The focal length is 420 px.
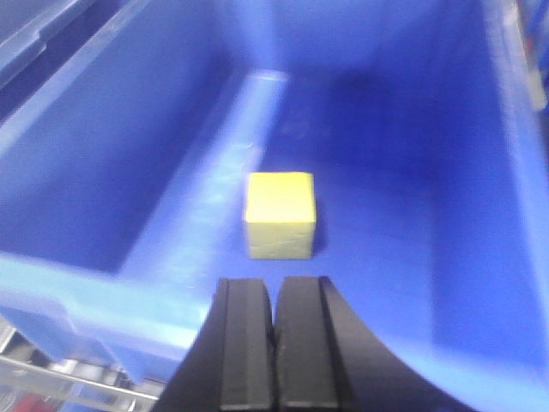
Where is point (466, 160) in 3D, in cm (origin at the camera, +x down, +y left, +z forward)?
(-2.8, -17.0, 37.8)

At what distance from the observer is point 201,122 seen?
53.4 cm

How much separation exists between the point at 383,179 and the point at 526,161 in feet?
0.663

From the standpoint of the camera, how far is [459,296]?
320 mm

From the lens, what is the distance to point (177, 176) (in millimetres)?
467

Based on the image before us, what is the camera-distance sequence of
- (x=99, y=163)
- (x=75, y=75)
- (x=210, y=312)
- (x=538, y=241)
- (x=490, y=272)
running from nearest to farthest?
1. (x=210, y=312)
2. (x=538, y=241)
3. (x=490, y=272)
4. (x=75, y=75)
5. (x=99, y=163)

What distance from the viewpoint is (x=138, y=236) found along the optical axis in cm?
40.7

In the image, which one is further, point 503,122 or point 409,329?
point 409,329

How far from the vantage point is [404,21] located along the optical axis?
19.86 inches

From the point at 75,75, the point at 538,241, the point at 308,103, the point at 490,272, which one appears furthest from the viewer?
the point at 308,103

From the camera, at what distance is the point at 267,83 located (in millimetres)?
600

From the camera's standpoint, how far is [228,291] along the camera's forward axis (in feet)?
0.339

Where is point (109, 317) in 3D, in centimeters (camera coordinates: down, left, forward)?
(5.7, 7.5, 19.5)

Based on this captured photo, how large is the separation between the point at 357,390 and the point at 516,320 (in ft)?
0.659

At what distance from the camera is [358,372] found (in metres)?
0.072

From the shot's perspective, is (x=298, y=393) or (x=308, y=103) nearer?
(x=298, y=393)

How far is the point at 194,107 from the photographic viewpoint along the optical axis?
0.528 m

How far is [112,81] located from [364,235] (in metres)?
0.267

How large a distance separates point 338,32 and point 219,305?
498 millimetres

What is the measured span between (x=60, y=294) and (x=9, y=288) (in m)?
0.026

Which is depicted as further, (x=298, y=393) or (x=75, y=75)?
(x=75, y=75)

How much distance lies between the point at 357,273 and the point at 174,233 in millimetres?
177

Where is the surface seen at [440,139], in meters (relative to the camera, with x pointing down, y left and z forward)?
(-0.060, -0.190, 0.487)
